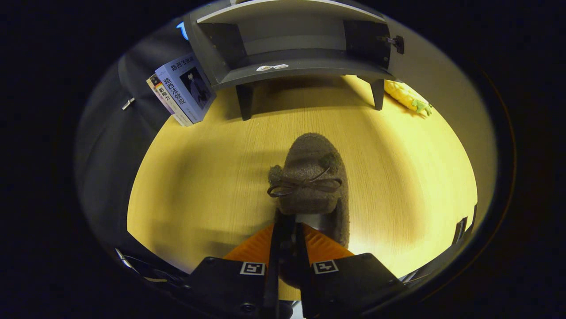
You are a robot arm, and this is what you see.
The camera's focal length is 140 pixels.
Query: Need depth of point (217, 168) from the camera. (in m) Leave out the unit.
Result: 0.258
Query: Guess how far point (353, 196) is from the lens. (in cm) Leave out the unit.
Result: 20.4
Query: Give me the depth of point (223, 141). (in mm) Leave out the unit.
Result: 288
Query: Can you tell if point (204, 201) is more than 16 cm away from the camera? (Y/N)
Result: Y
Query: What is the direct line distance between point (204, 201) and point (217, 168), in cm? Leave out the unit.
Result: 7.8
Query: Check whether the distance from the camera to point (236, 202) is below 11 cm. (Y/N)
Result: N
